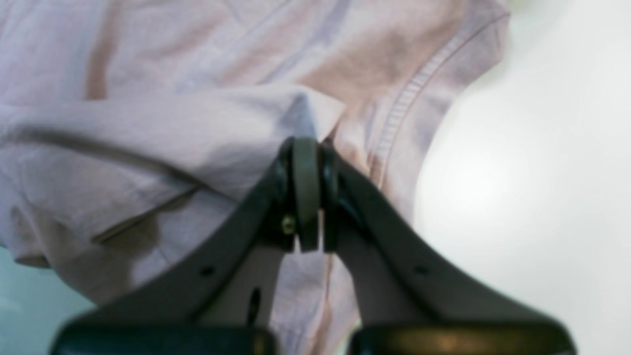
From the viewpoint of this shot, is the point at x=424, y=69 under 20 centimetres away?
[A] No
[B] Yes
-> B
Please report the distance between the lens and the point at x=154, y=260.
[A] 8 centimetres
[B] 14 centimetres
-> B
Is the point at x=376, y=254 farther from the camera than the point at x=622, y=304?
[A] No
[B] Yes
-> A
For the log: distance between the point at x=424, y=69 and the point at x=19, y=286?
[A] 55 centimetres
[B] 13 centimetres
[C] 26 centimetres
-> C
